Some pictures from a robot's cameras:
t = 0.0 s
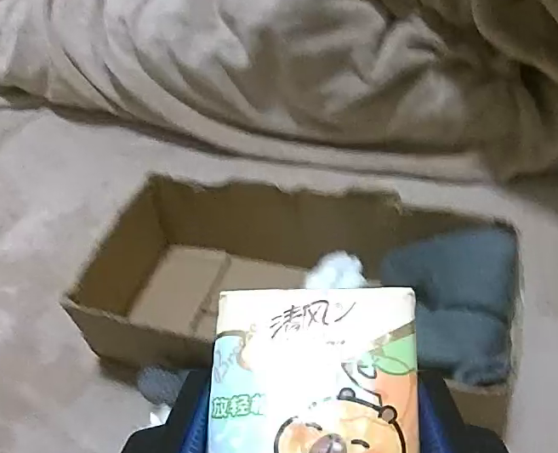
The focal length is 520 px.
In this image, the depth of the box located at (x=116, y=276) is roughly 13.4 in.
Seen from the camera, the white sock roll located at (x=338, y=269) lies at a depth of 12.3 in.
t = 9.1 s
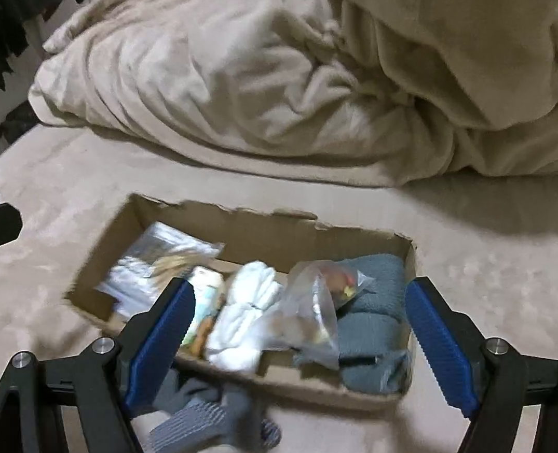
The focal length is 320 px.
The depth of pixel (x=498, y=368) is 2.4 in.
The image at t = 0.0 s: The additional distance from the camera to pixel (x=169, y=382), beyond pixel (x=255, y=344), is 6.6 in.
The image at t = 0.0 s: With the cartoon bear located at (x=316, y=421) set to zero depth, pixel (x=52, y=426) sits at 7.9 in.
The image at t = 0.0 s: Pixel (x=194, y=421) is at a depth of 3.9 in.
